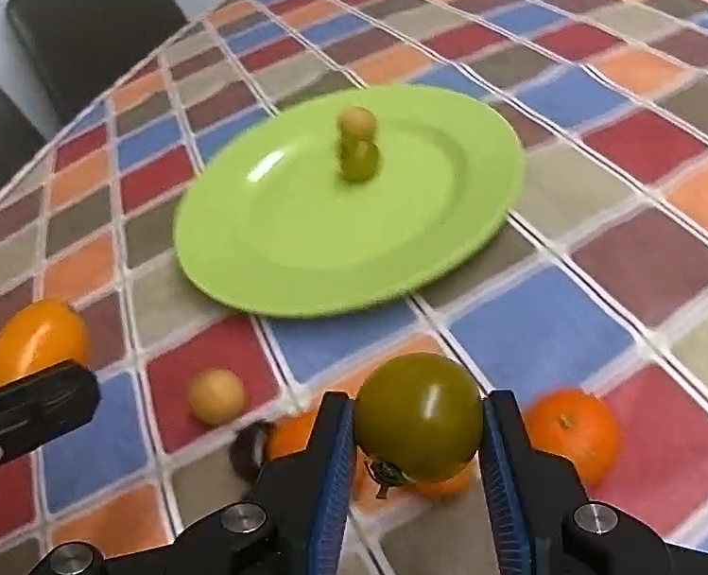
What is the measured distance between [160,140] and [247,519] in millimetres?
486

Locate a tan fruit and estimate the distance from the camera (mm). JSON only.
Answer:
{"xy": [217, 395], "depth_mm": 261}

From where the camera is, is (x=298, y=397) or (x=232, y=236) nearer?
(x=298, y=397)

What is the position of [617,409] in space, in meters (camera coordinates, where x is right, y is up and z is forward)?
(0.109, -0.053, 0.224)

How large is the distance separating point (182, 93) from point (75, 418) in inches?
19.82

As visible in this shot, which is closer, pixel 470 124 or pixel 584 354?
pixel 584 354

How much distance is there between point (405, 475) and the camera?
0.117 m

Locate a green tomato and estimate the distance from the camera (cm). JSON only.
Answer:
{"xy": [418, 413], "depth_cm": 11.2}

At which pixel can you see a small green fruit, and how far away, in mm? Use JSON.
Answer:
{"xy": [357, 160], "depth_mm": 356}

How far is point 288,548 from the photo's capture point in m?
0.078

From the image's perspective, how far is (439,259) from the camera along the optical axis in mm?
284

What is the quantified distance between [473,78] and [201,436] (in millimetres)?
338

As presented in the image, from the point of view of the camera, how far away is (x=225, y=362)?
0.299 m

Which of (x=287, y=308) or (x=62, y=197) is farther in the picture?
(x=62, y=197)

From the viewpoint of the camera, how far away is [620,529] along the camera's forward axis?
72 millimetres

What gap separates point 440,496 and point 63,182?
46.2cm

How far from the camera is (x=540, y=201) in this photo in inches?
12.65

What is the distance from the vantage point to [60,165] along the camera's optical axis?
541 mm

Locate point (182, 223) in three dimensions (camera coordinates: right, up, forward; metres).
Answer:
(-0.110, 0.040, 0.362)

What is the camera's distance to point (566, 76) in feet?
1.360
